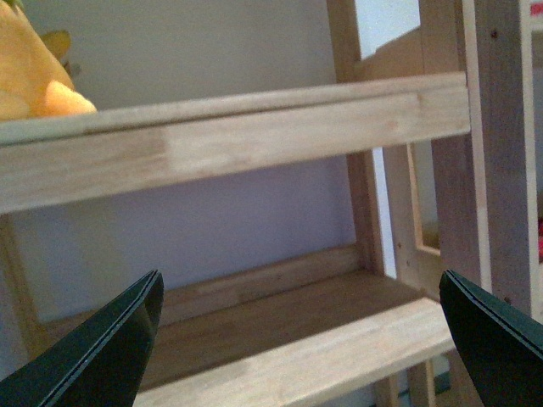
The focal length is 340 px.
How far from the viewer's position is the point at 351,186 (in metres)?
0.71

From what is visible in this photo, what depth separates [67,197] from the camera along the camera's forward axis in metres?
0.26

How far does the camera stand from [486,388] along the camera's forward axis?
3.21 inches

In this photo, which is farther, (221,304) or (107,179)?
(221,304)

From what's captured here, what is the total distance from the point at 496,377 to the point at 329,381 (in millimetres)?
368

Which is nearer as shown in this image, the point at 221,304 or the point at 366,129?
the point at 366,129

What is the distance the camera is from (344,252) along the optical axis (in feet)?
2.36

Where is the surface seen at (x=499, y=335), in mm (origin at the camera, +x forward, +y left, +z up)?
(76, -52, -29)

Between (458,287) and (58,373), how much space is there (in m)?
0.10

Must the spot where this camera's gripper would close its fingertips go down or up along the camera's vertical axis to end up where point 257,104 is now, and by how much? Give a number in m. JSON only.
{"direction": "up", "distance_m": 0.115}

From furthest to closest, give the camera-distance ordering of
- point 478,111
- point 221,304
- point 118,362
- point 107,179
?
point 221,304 → point 478,111 → point 107,179 → point 118,362

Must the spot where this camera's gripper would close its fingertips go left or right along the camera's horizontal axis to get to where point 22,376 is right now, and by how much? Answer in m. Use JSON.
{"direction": "left", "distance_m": 0.054}

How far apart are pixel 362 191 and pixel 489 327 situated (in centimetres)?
63.1

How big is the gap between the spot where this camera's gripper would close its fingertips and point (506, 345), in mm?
52

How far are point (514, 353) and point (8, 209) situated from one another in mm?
310

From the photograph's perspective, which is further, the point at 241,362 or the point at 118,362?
the point at 241,362

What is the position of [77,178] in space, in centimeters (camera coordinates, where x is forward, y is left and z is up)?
(26.4, 15.3, 2.3)

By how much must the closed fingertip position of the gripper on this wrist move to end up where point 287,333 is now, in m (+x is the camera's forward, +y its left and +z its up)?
(0.428, -0.017, -0.176)

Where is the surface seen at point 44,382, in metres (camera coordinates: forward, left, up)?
(0.060, 0.041, -0.032)

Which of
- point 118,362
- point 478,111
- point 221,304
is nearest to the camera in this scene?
point 118,362

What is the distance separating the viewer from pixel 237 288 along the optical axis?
0.64 metres

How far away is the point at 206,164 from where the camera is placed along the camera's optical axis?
0.958 ft

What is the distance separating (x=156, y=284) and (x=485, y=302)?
8.6cm

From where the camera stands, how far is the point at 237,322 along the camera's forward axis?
1.901 feet

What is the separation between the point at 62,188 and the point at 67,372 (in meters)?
0.24

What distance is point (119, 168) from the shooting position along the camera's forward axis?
0.27 metres

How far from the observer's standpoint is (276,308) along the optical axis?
60.7 cm
